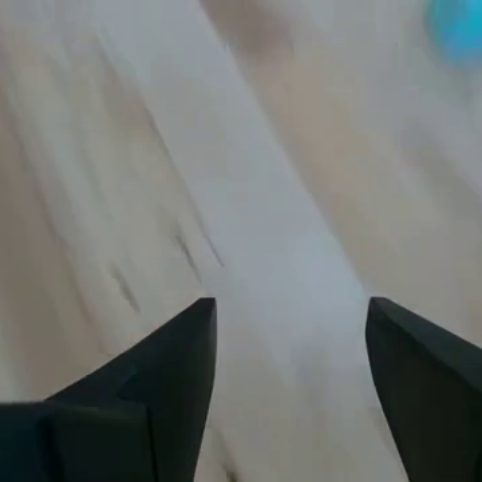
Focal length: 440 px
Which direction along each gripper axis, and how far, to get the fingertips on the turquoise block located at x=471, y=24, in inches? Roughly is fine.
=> right: 3, up: 3, forward: 4
